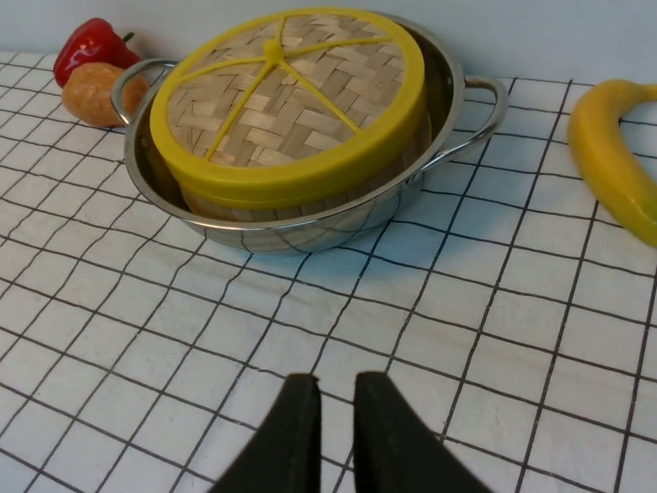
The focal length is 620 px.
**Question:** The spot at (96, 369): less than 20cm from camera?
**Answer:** nope

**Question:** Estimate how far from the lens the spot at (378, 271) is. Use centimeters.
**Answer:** approximately 46.7cm

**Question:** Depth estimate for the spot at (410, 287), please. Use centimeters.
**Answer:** approximately 45.1cm

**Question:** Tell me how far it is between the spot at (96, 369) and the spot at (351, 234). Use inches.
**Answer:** approximately 8.6in

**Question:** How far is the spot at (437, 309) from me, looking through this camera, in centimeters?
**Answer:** approximately 43.4cm

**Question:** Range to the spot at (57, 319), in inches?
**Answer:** approximately 20.2in

